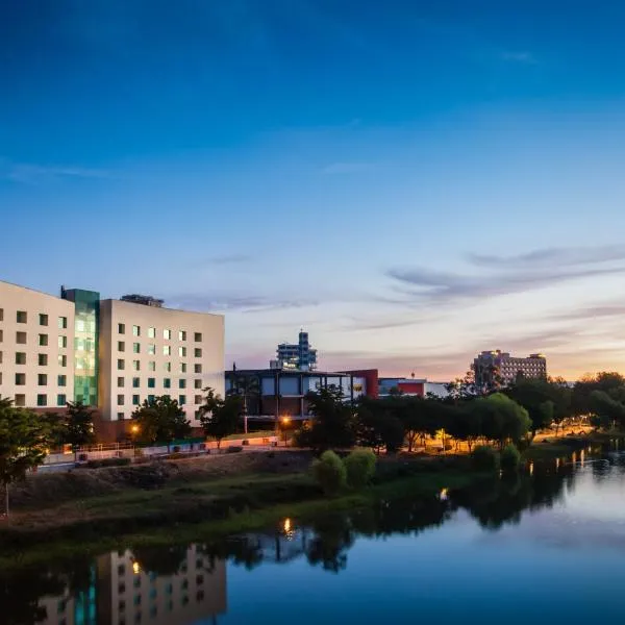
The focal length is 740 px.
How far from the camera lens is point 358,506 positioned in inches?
3088

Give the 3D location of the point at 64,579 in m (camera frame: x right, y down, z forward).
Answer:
(-16.92, 18.19, 50.47)

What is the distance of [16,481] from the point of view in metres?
65.1

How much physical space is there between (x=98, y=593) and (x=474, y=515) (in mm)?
40980

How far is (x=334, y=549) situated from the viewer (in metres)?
60.1

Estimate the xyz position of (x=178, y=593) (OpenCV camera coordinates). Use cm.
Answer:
(-893, 1873, 4944)

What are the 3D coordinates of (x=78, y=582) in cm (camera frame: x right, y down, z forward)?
(-1575, 1820, 4991)

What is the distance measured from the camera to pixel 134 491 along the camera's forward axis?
74250 mm

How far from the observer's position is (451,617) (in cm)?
4359

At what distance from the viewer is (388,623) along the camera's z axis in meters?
42.5

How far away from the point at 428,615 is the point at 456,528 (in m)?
25.7

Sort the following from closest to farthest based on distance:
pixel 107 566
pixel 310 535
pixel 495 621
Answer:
pixel 495 621 → pixel 107 566 → pixel 310 535

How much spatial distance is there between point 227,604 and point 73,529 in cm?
1865

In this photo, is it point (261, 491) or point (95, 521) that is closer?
point (95, 521)

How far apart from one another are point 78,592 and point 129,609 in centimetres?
452

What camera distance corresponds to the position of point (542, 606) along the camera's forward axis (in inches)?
1775

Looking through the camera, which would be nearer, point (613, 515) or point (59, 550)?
point (59, 550)

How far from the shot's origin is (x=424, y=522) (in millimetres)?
71812

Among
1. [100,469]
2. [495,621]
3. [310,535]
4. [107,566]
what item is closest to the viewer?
[495,621]

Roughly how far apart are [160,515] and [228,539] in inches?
278

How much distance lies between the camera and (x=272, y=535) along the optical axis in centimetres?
6375

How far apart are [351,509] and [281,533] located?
14.0 metres

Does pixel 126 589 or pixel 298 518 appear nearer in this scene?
pixel 126 589
